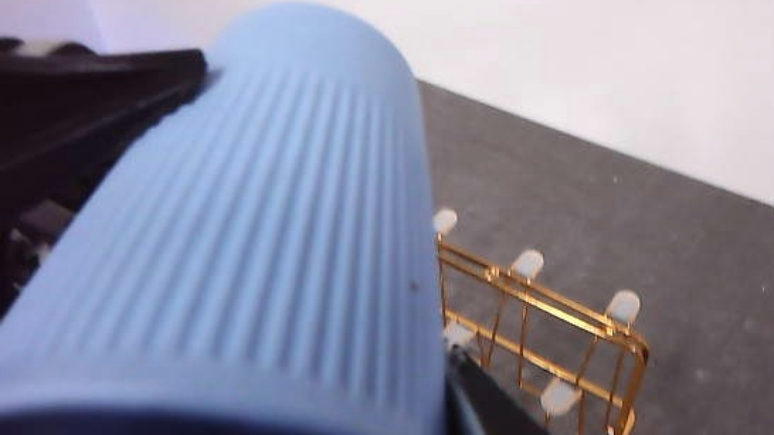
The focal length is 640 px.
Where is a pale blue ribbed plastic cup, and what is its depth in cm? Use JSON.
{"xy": [277, 255], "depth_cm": 10.0}
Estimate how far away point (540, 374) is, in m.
0.588
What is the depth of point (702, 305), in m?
0.642
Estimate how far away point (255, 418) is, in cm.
8.0
